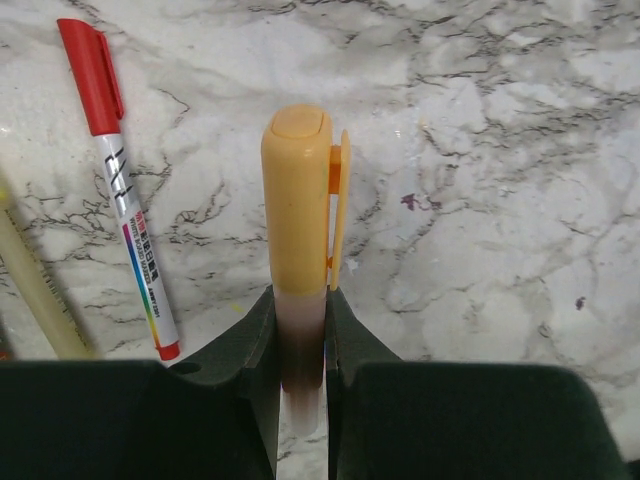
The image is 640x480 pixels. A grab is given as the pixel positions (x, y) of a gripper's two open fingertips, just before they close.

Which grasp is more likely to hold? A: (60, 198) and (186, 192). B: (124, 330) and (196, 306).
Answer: A

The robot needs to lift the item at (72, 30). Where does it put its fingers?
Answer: [[87, 213], [167, 197]]

